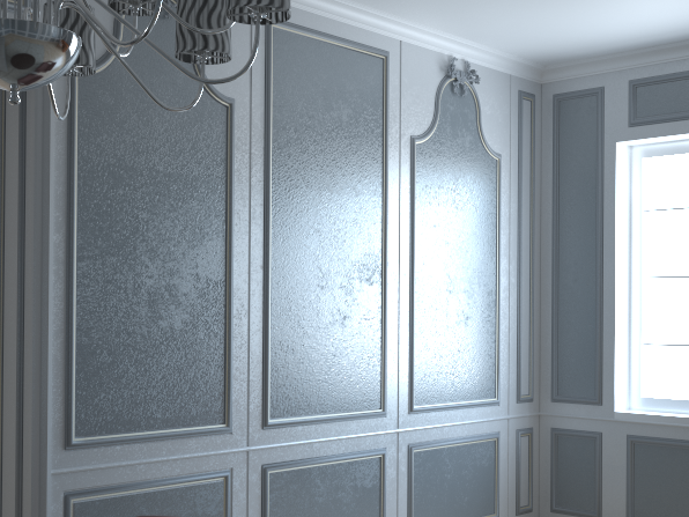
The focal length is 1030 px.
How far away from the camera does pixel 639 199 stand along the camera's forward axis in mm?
6001

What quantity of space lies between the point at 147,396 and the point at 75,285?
0.55m

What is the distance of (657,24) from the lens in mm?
5320

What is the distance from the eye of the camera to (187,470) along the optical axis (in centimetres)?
421

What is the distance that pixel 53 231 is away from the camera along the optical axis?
149 inches

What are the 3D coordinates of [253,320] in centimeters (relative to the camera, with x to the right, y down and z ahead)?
(-40, 28, 451)

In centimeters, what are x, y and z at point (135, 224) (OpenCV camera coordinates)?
(-83, -13, 407)

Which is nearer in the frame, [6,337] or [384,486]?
[6,337]

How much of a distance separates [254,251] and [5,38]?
282 cm

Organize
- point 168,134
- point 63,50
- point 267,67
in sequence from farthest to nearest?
point 267,67 > point 168,134 > point 63,50

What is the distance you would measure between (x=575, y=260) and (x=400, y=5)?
1.97 metres

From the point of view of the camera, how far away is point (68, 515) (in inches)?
149

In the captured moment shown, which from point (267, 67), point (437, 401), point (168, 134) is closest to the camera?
point (168, 134)

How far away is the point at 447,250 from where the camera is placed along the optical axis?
557 centimetres

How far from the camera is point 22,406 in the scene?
12.3 ft

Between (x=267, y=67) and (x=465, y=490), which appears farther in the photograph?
(x=465, y=490)

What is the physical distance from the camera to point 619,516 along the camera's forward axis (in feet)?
19.0

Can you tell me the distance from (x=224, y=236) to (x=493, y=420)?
221 cm

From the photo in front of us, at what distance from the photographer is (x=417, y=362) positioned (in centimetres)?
535

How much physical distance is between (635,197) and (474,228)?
102cm

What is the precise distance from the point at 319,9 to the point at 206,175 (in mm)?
1076

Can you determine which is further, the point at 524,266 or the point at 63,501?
the point at 524,266

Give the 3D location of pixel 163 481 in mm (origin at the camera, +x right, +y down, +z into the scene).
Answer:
(-735, 906, 4115)
